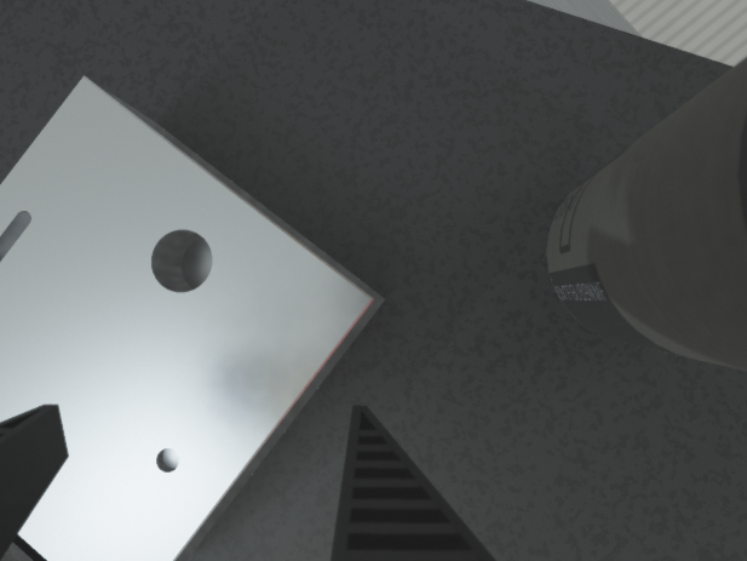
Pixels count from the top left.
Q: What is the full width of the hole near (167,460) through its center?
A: 0.2 in.
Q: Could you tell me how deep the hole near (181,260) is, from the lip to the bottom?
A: 0.7 in.
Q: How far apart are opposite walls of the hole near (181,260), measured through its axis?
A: 0.6 in.
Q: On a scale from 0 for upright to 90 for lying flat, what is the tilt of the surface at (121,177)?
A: 90°.
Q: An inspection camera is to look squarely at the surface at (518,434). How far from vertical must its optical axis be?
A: 0°.
